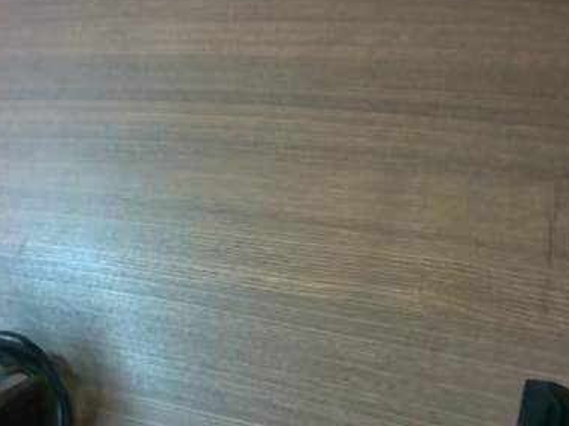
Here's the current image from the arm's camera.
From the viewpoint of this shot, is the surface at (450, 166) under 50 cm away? yep
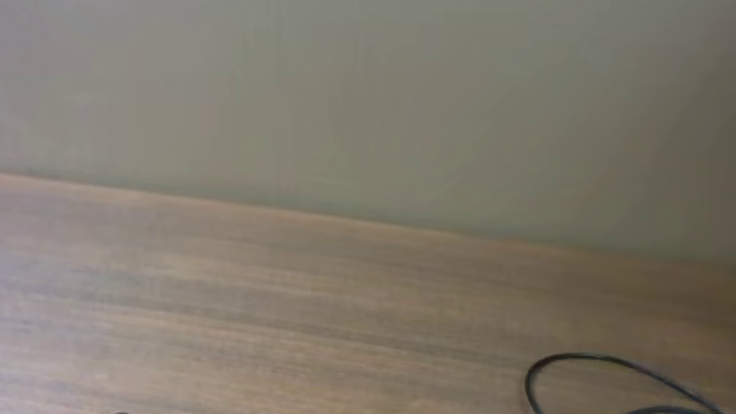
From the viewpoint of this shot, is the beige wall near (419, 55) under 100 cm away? yep
